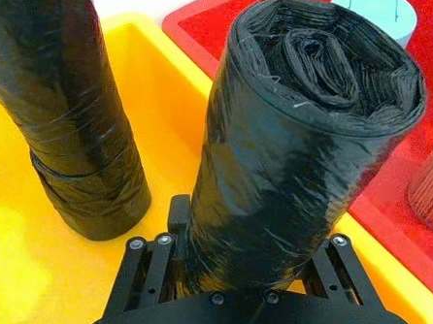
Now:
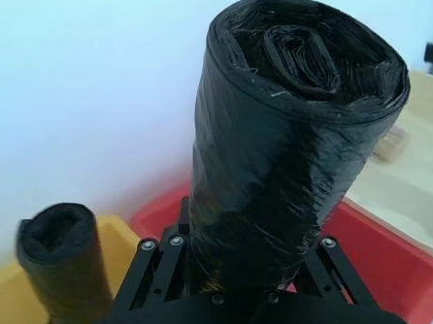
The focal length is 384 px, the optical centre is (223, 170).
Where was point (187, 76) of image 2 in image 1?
out of view
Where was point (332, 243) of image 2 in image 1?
on the gripper
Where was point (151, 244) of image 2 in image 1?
on the gripper
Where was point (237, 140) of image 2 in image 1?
on the gripper
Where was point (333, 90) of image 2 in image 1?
on the gripper
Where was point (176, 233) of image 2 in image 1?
on the gripper
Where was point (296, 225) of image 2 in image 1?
on the gripper
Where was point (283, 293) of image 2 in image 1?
on the gripper
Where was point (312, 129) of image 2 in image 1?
on the gripper
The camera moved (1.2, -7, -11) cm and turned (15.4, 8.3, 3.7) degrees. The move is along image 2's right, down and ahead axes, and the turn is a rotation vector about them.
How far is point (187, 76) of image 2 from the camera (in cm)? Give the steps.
Same point in image 1: out of view, so can't triangulate
Depth by eye ≈ 38.7 cm
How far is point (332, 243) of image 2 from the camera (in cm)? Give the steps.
Same point in image 1: it moves with the camera, so can't triangulate
Depth by eye ≈ 14.7 cm
